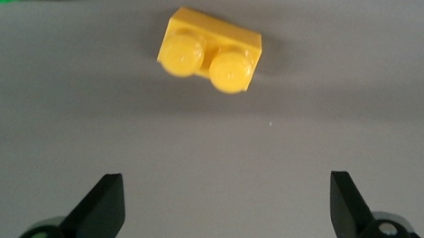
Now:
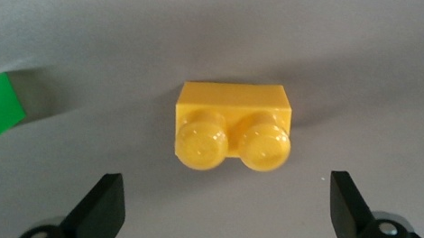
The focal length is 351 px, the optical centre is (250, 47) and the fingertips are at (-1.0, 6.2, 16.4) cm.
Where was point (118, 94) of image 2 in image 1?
out of view
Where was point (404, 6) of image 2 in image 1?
[381, 0]
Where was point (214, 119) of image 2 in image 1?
[197, 38]
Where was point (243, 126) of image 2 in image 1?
[218, 52]
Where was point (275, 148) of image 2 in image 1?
[239, 75]
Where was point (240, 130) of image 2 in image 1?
[215, 54]
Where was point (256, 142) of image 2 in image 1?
[225, 66]
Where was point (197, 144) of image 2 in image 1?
[178, 52]
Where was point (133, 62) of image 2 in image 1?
out of view
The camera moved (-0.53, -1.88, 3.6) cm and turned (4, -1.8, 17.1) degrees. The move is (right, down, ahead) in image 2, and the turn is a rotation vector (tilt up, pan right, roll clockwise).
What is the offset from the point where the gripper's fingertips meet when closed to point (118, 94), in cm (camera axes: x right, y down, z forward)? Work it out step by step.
Same point in image 1: out of view, so can't triangulate
Depth by eye ≈ 21.7 cm
Right of the camera = (x - centre x) × depth / focal length = (118 - 250) × 21.7 / 351 = -8.2 cm
Down from the camera = (y - centre y) × depth / focal length = (94 - 47) × 21.7 / 351 = 2.9 cm
From the fingertips = (right, down, depth) - fingertips = (-8.2, 2.9, 21.7) - (-1.0, 6.2, 16.4) = (-7.2, -3.3, 5.3) cm
If I closed now, would that point be between the fingertips? no
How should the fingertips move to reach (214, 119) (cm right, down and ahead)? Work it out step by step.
Same point in image 1: (197, 38)
Lens distortion: small
Corrected for the turn = (197, 38) rotated by (-4, 1.8, -17.1) degrees = (211, 76)
Shift in y = 76 - 119 = -43 px
Pixels from centre = 76 - 47 = 29 px
Depth = (focal length × move down - pixels from centre × move ahead) / shift = (351 × (-1.88) - 29 × 3.6) / (-43) = (-659.88 - 104.4) / (-43) = -764.28 / (-43) = 17.8 cm
Right of the camera = (x - centre x) × depth / focal length = (214 - 250) × 17.8 / 351 = -1.8 cm
Down from the camera = (y - centre y) × depth / focal length = (119 - 47) × 17.8 / 351 = 3.7 cm
From the fingertips = (right, down, depth) - fingertips = (-1.8, 3.7, 17.8) - (-1.0, 6.2, 16.4) = (-0.8, -2.5, 1.4) cm
If I closed now, would that point be between the fingertips? no
